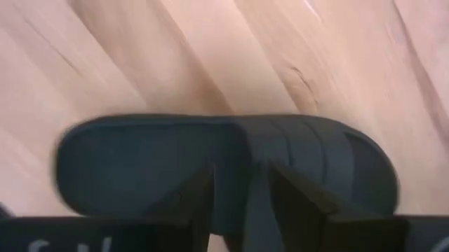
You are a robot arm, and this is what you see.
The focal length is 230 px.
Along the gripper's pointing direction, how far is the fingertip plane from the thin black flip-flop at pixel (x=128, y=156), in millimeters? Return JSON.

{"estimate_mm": 51}

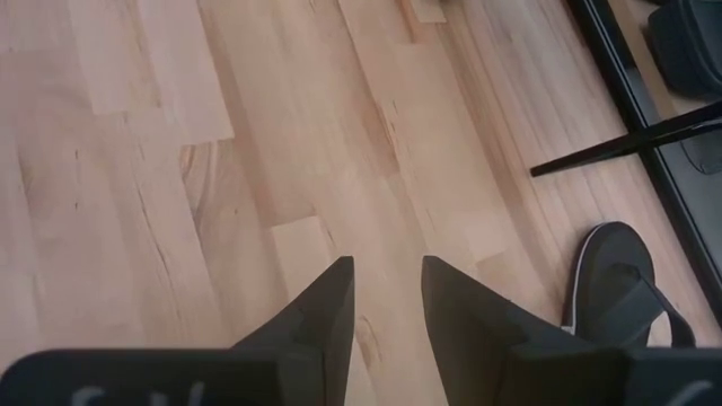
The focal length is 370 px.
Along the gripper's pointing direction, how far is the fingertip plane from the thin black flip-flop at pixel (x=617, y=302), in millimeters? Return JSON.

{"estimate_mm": 192}

